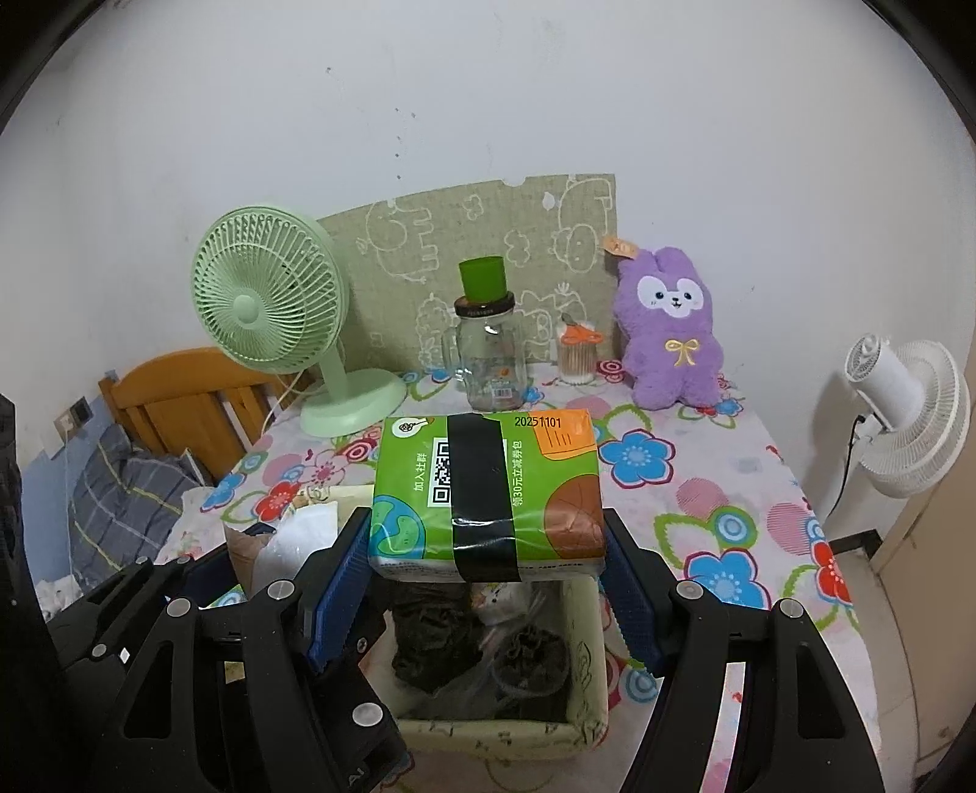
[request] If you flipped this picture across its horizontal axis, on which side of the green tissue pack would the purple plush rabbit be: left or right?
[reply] right
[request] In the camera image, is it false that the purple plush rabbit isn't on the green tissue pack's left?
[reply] no
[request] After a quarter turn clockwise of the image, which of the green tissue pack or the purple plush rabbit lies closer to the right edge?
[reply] the purple plush rabbit
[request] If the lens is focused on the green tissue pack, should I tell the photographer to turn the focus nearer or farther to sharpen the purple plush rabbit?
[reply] farther
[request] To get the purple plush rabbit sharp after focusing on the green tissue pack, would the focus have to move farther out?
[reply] yes
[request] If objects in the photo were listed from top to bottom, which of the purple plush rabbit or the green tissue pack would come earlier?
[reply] the purple plush rabbit
